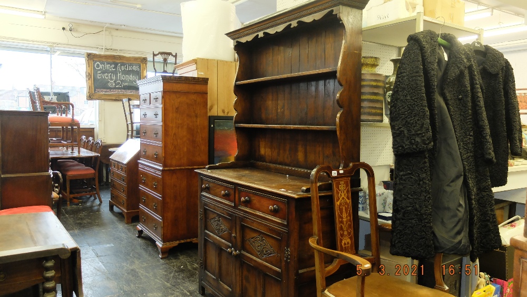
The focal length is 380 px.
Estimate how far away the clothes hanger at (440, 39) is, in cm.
194.6
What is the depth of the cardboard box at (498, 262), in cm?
261.9
